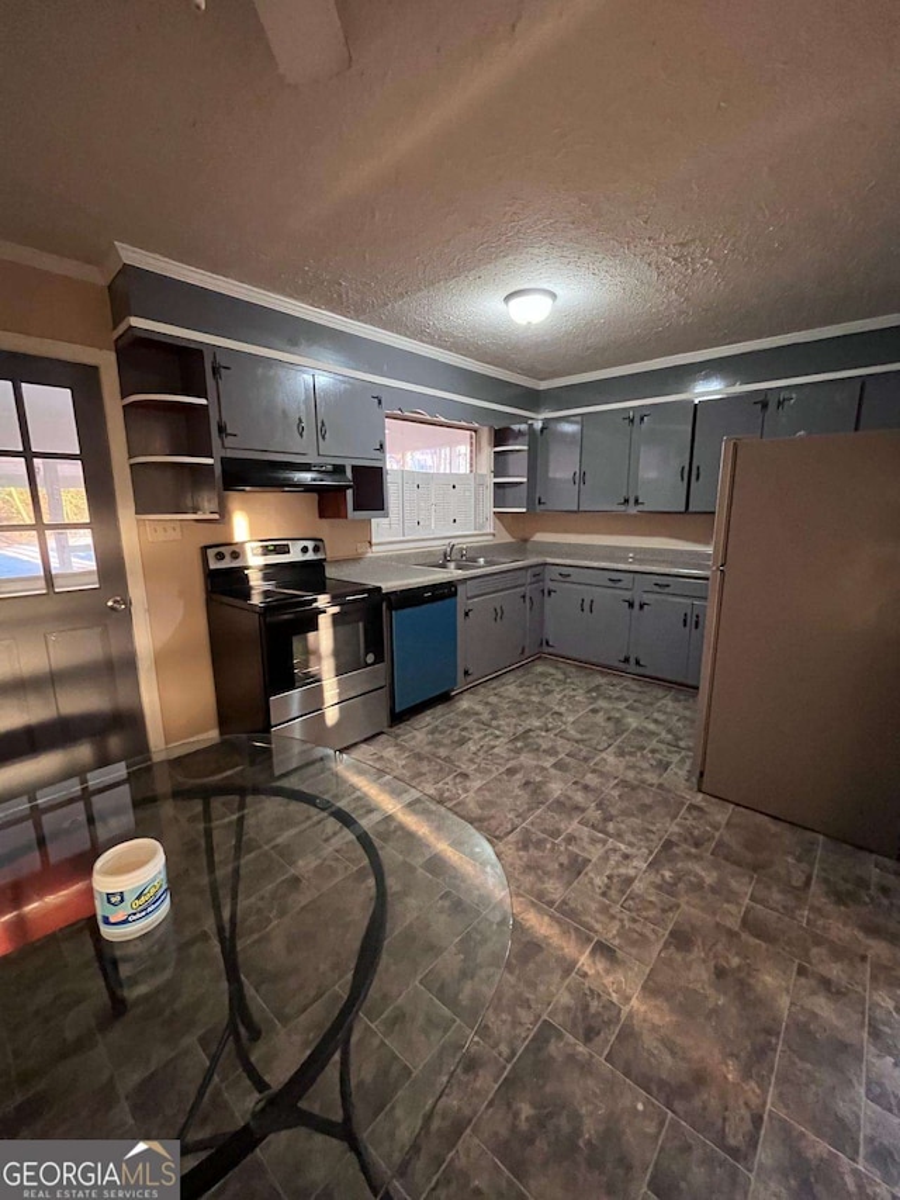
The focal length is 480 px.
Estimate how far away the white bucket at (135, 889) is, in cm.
106.8
